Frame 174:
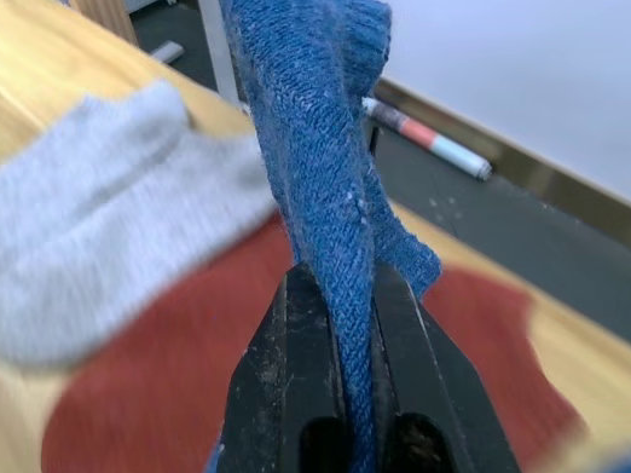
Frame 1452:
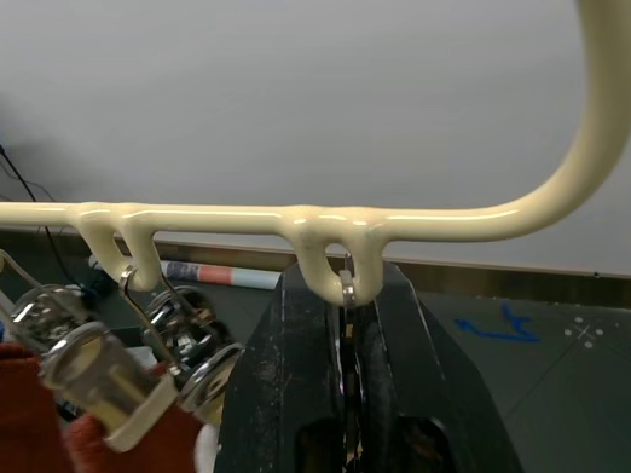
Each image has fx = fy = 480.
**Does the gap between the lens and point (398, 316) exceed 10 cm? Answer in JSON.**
{"result": false}

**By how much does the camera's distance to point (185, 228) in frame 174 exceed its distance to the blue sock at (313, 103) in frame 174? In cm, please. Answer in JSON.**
{"result_cm": 16.0}

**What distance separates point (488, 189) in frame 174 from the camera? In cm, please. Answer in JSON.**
{"result_cm": 112.8}

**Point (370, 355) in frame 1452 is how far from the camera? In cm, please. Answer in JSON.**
{"result_cm": 7.0}

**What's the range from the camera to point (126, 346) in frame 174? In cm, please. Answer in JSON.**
{"result_cm": 20.8}

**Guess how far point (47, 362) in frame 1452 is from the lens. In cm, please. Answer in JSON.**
{"result_cm": 10.0}

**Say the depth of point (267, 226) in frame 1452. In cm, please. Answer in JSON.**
{"result_cm": 7.7}

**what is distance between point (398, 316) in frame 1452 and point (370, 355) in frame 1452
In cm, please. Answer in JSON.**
{"result_cm": 0.8}

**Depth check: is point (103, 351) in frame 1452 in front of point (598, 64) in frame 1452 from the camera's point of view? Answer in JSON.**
{"result": false}

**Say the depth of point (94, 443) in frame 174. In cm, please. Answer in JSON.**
{"result_cm": 18.6}

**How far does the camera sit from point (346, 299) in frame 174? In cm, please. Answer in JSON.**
{"result_cm": 7.4}

